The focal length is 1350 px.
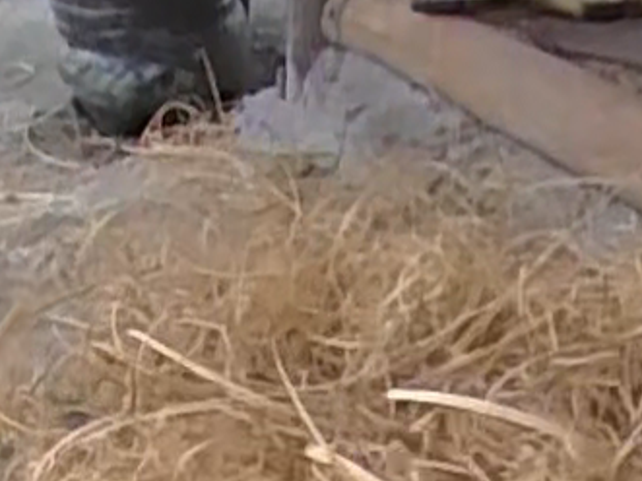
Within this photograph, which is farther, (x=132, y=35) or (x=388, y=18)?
(x=132, y=35)

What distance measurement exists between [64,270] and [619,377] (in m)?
0.466

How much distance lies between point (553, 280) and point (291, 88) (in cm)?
52.4

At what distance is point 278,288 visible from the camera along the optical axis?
1014 millimetres

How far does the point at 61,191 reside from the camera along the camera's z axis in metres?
1.424

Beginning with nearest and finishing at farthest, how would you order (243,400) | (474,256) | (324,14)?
(243,400)
(474,256)
(324,14)

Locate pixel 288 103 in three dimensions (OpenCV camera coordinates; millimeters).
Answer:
(-34, -142, 1400)

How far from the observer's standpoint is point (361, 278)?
40.55 inches

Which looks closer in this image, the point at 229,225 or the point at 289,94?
the point at 229,225

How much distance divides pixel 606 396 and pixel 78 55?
0.826m

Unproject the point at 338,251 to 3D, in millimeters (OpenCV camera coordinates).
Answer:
(13, 8, 1046)

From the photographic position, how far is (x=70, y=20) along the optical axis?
1492mm

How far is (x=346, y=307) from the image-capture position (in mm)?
1019

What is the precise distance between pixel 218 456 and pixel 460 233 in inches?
9.83

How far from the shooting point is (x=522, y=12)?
48.85 inches

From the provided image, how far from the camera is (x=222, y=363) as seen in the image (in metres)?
1.018

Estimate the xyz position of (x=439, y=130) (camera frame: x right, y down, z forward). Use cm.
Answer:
(10.5, -9.9, 122.7)

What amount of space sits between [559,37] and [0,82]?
0.830 m

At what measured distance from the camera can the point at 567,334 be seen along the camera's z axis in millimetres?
919

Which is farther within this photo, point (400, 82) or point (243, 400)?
point (400, 82)

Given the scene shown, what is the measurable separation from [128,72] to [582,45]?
556mm

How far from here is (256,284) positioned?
3.321 ft

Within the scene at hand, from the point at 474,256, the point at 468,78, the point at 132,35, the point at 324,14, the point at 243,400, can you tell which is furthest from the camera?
the point at 132,35
